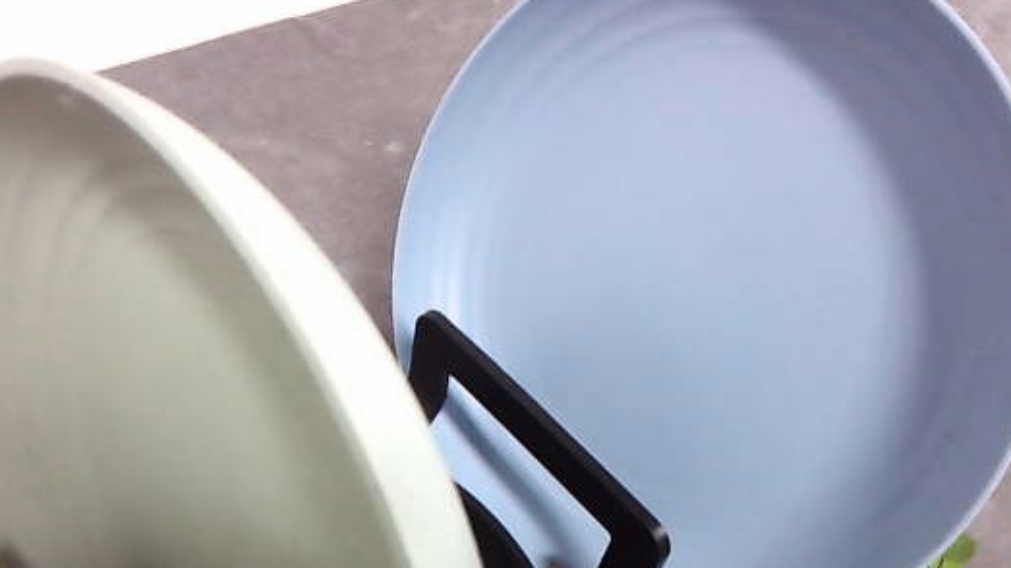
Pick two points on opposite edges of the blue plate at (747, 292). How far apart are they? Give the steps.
True span ≈ 20.1 cm
Edge pixels: (520, 4), (969, 520)
Span in the image = sqrt((969 - 520)^2 + (520 - 4)^2) = 684 px
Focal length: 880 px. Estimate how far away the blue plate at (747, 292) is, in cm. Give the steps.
Distance from the camera = focal length * true span / span in the image = 880 * 20.1 / 684 = 25.9 cm
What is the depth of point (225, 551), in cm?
17.5
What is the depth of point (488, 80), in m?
0.294
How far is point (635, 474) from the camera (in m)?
0.281
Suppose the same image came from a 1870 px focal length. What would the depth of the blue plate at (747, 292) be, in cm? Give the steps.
Distance from the camera = focal length * true span / span in the image = 1870 * 20.1 / 684 = 55.0 cm
